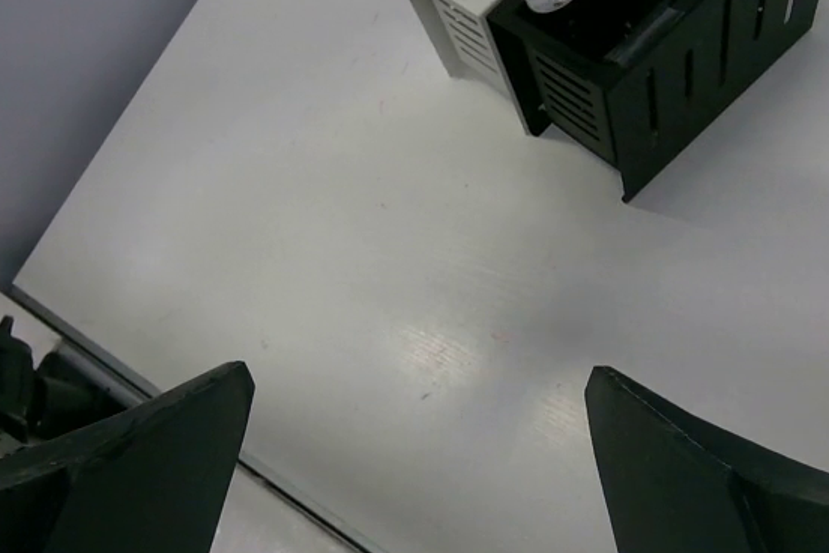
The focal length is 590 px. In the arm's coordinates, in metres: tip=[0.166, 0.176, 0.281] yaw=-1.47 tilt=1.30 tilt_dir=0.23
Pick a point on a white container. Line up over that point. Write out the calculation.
White container: at (457, 30)
Where the gripper would land: (596, 485)
Error right in the picture ~ -0.061 m
Error up in the picture ~ 0.337 m
Picture right, in the arm's axes = (cos(yaw), sin(yaw)) = (cos(-1.47), sin(-1.47)) = (0.101, -0.995)
Picture up, in the arm's axes = (-sin(yaw), cos(yaw)) = (0.995, 0.101)
Move = error right * picture right + error up * picture up = -0.061 * (0.101, -0.995) + 0.337 * (0.995, 0.101) = (0.329, 0.095) m
New position = tip + move = (0.166, 0.176) + (0.329, 0.095) = (0.495, 0.271) m
Distance to move = sqrt(0.329**2 + 0.095**2) = 0.342 m
Lined up to begin with (within 0.02 m)? 0.342 >= 0.02, so no
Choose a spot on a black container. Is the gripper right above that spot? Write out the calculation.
Black container: at (673, 29)
Where the gripper would land: (596, 485)
Error right in the picture ~ 0.086 m
Error up in the picture ~ 0.226 m
Picture right, in the arm's axes = (cos(yaw), sin(yaw)) = (cos(-1.47), sin(-1.47)) = (0.101, -0.995)
Picture up, in the arm's axes = (-sin(yaw), cos(yaw)) = (0.995, 0.101)
Move = error right * picture right + error up * picture up = 0.086 * (0.101, -0.995) + 0.226 * (0.995, 0.101) = (0.234, -0.063) m
New position = tip + move = (0.166, 0.176) + (0.234, -0.063) = (0.400, 0.113) m
Distance to move = sqrt(0.234**2 + (-0.063)**2) = 0.242 m
Lined up (within 0.02 m)? 0.242 >= 0.02, so no
